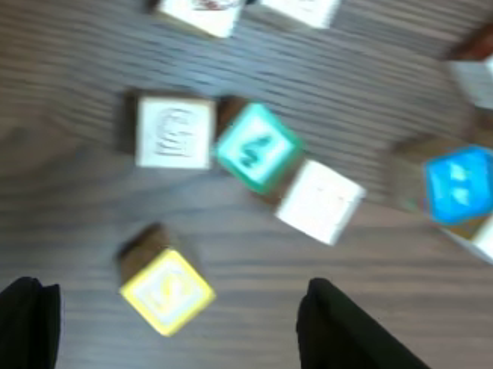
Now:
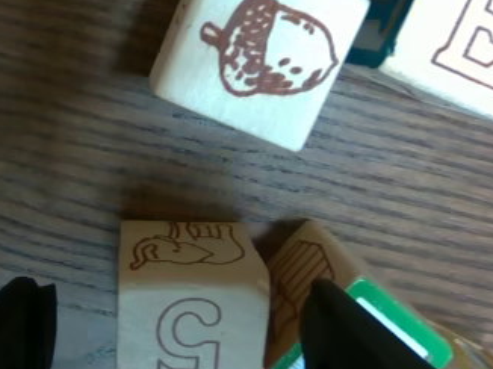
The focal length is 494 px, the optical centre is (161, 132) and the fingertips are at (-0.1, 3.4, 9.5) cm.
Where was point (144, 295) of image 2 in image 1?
[152, 105]
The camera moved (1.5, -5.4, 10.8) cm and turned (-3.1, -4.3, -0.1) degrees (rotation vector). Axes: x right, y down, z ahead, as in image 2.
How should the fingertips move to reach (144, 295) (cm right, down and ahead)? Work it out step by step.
In image 1: (152, 105)
Lens distortion: small
Without the rotation = (152, 105) rotated by (3.1, 4.3, 0.1) degrees = (189, 78)
Shift in y = 78 - 295 = -217 px
Pixels from centre = 78 - 132 = -54 px
Depth = (focal length * move down - pixels from centre * move ahead) / shift = (494 * (-5.4) - (-54) * 10.8) / (-217) = (-2667.6 - (-583.2)) / (-217) = -2084.4 / (-217) = 9.6 cm
Right of the camera = (x - centre x) * depth / focal length = (144 - 161) * 9.6 / 494 = -0.3 cm
Down from the camera = (y - centre y) * depth / focal length = (295 - 132) * 9.6 / 494 = 3.2 cm
Offset = (right, down, depth) - fingertips = (-0.3, 3.2, 9.6) - (-0.1, 3.4, 9.5) = (-0.2, -0.2, 0.1) cm
Between the fingers? yes
